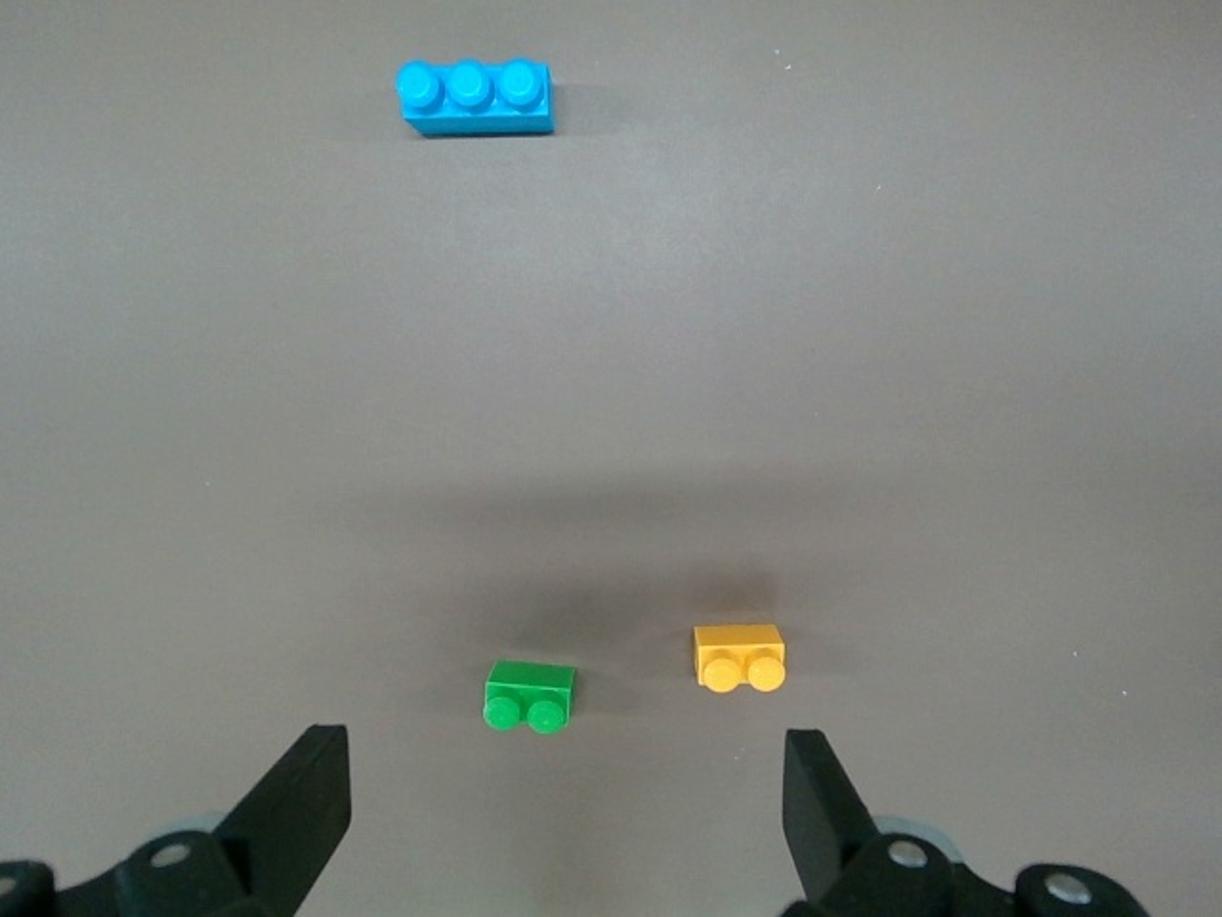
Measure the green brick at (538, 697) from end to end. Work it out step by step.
Physical span ≈ 6.2 cm
Edges: (485, 693), (570, 700)
Apparent span = √((570 − 485)² + (700 − 693)²) = 85 px
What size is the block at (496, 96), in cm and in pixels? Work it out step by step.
Physical span ≈ 9.2 cm
Edges: (402, 99), (551, 95)
Apparent span = √((551 − 402)² + (99 − 95)²) = 149 px
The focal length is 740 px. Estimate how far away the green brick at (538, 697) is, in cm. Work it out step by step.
Depth = focal length × physical span / apparent span = 740 × 6.2 / 85 = 54.0 cm
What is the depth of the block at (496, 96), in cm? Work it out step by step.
Depth = focal length × physical span / apparent span = 740 × 9.2 / 149 = 45.7 cm
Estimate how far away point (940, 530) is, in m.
0.552
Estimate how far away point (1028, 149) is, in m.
0.502
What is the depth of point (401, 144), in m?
0.505
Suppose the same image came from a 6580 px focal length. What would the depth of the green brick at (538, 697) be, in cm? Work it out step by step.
Depth = focal length × physical span / apparent span = 6580 × 6.2 / 85 = 480.0 cm
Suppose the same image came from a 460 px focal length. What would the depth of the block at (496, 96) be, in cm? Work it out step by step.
Depth = focal length × physical span / apparent span = 460 × 9.2 / 149 = 28.4 cm
